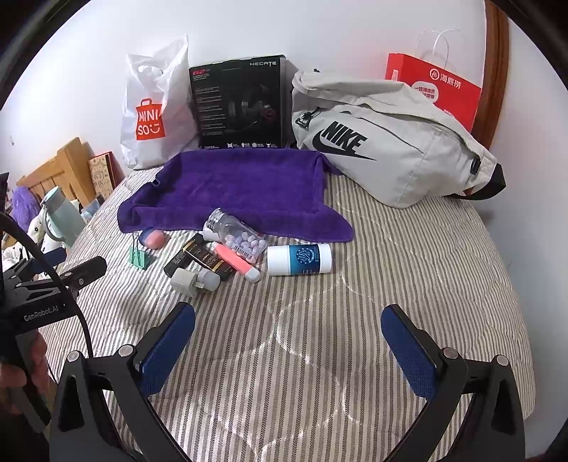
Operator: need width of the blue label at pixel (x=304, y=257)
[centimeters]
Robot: 3.4
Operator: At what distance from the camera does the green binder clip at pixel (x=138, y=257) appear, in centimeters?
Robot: 27.6
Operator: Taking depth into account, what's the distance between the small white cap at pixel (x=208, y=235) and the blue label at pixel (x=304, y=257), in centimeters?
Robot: 14.0
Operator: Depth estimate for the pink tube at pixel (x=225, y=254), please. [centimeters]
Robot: 28.1
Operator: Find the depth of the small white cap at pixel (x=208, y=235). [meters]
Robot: 0.291
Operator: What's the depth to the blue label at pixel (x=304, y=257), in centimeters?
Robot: 25.0
